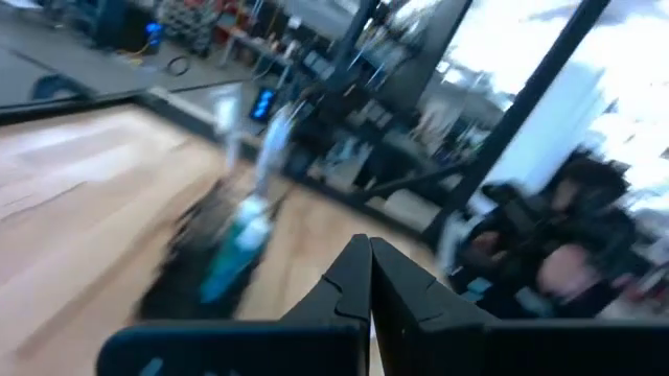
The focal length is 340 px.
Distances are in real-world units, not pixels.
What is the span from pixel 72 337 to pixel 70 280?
0.190 feet

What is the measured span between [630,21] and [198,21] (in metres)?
4.02

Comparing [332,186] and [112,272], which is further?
[332,186]

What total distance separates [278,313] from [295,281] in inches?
2.81

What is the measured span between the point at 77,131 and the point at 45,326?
33.9 cm

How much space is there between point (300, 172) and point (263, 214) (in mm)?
400

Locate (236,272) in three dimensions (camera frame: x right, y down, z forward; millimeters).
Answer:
(-98, 79, 330)

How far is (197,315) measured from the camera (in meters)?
0.31

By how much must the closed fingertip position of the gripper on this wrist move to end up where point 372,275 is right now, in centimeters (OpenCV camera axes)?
(-0.1, 0.2, -2.7)

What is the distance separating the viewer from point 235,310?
336 mm

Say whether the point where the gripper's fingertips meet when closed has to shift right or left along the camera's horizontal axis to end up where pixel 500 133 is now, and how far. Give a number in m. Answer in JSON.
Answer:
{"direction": "right", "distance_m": 0.347}

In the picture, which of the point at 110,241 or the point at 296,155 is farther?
the point at 296,155

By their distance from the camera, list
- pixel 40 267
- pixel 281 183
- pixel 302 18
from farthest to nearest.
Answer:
pixel 302 18 > pixel 281 183 > pixel 40 267

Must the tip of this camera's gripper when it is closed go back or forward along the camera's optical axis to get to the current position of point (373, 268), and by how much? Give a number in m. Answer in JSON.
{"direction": "back", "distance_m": 0.026}

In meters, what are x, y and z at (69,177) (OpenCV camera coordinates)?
(-0.313, -0.017, 0.391)

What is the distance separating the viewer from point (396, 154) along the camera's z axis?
1178 mm

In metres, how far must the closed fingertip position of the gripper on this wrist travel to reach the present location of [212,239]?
0.26

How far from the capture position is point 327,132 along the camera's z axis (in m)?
0.72

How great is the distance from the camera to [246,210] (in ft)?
1.13

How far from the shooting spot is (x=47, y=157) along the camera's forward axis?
0.40 meters

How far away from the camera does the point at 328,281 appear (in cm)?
7.4

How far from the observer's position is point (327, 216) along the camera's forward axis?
679 millimetres

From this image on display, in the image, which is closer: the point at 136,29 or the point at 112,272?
the point at 112,272

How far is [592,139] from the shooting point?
2812 millimetres

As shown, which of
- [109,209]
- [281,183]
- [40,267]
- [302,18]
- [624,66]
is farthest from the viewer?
[302,18]

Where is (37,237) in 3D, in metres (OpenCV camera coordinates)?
(-0.273, 0.042, 0.305)

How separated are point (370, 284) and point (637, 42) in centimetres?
365.9
